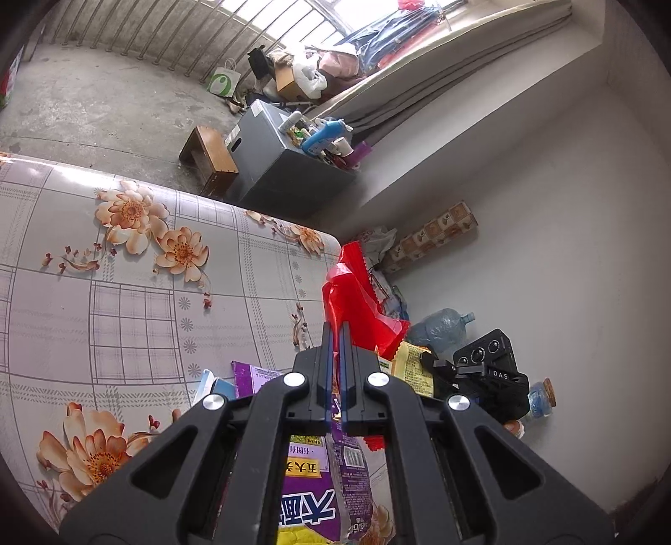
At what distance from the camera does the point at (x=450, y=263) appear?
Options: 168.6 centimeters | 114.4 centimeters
168.6 centimeters
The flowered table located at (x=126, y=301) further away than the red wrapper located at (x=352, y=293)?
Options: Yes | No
Yes
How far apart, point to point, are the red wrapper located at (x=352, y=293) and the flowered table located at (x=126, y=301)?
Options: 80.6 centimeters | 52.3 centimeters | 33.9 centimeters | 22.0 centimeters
22.0 centimeters
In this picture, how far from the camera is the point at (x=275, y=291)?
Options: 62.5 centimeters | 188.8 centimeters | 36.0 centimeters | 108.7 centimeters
36.0 centimeters
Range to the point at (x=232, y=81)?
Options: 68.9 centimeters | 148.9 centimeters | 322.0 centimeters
148.9 centimeters
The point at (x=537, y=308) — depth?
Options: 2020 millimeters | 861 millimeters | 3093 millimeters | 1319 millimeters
1319 millimeters
